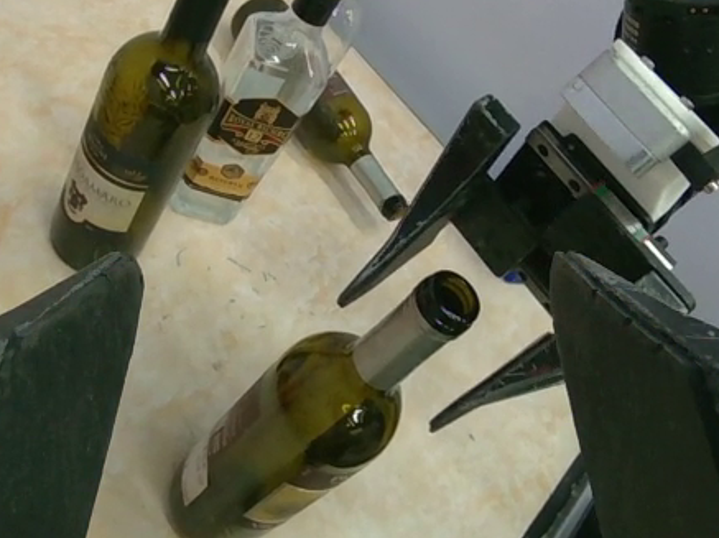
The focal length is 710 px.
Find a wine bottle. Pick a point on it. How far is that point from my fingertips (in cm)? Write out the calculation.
Where the fingertips would meet: at (342, 268), depth ≈ 14.9 cm
Wine bottle: at (158, 94), depth ≈ 43.8 cm
Ahead = object depth - fingertip depth = 43.8 - 14.9 = 28.9 cm
Right of the fingertips ≈ -11.3 cm
Down from the fingertips ≈ -7.0 cm
Total distance = √(ahead² + right² + down²) = √(28.9² + (-11.3)² + (-7.0)²) = 31.8 cm
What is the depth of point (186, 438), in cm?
51.7
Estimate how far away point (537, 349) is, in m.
0.306
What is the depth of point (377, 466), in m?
0.578
